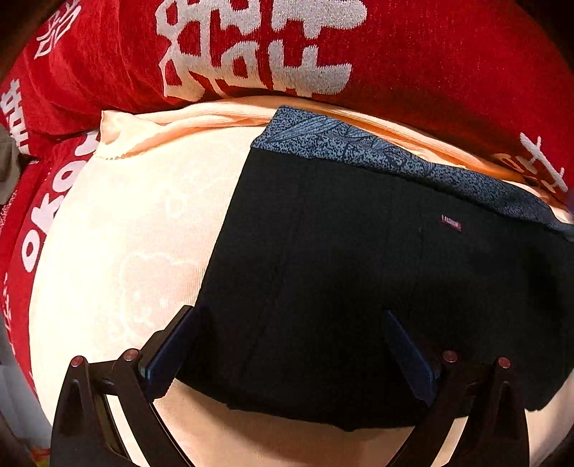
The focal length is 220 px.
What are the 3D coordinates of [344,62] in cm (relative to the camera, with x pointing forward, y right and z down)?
(12.1, 4.3, -13.6)

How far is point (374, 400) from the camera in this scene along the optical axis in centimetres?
13.6

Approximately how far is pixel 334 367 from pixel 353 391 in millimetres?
27

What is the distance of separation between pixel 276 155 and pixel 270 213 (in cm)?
7.6

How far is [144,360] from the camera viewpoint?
0.298 feet

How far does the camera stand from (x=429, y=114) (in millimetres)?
140

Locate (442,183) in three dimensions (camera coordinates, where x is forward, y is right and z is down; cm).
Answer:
(20.4, 17.8, -7.0)

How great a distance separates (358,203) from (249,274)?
0.12m

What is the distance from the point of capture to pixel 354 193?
0.691ft

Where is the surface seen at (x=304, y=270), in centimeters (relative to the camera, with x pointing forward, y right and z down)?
(18.2, 1.3, 2.2)

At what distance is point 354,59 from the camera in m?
0.12

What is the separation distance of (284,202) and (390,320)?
0.14m

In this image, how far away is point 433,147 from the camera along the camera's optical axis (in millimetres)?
165

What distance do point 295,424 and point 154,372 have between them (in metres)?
0.12

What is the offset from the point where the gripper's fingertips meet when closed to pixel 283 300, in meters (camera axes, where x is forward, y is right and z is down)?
(0.042, -0.003, 0.010)

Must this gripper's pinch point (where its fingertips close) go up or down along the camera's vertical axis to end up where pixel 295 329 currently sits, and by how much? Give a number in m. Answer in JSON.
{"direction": "down", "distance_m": 0.031}

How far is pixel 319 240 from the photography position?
193 millimetres

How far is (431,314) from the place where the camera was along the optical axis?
0.519 ft

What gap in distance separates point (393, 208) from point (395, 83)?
0.393ft

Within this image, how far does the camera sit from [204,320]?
16.6 cm

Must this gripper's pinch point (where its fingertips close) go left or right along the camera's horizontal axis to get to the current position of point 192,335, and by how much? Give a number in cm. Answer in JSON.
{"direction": "left", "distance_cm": 7.1}

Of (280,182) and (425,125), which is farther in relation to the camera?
(280,182)

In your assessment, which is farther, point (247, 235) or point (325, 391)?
point (247, 235)

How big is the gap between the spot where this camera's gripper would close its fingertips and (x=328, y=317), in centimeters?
5.2
